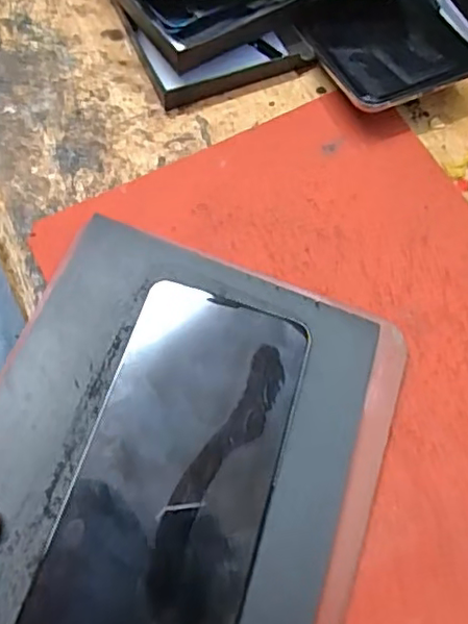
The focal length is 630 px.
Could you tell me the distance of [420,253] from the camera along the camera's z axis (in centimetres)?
30.6

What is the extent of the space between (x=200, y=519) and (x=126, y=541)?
0.03m

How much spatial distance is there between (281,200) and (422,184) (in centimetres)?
7.5

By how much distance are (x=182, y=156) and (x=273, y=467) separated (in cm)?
15.9

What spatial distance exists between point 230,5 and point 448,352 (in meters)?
0.20

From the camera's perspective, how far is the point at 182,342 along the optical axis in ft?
0.89

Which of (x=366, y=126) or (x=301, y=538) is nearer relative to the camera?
(x=301, y=538)

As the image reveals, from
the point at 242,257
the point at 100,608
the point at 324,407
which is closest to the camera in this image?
the point at 100,608

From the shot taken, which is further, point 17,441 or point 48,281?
point 48,281

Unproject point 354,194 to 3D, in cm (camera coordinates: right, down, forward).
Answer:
(6.2, -6.0, 31.6)

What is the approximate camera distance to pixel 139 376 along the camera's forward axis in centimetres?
26.6

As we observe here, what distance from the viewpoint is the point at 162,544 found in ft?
0.81

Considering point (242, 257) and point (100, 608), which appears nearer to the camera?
point (100, 608)

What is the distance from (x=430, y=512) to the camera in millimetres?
271

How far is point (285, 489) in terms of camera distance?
0.845 feet

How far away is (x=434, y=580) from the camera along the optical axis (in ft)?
0.86

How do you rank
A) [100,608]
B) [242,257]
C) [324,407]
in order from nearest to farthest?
1. [100,608]
2. [324,407]
3. [242,257]

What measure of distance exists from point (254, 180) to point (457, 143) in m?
0.12

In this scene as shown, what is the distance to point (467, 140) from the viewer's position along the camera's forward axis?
33.3 centimetres

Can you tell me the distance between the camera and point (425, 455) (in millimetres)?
278

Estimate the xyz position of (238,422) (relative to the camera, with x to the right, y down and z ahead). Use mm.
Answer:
(2, 42, 260)

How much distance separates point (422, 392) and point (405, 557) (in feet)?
0.22

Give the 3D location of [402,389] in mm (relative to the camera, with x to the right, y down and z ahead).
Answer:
(74, 32, 285)
